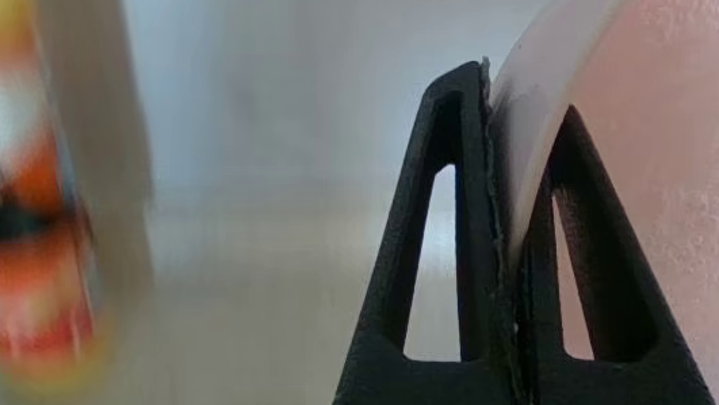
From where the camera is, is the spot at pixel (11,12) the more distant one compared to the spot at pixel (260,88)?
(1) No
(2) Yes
(1) No
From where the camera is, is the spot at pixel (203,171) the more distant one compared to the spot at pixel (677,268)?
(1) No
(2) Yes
(2) Yes
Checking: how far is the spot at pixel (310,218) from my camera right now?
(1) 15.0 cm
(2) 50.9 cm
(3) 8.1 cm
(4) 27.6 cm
(2) 50.9 cm
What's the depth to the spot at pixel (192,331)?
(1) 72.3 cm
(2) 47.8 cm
(2) 47.8 cm
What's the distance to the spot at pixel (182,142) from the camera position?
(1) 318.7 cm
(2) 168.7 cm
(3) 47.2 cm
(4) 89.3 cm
(3) 47.2 cm
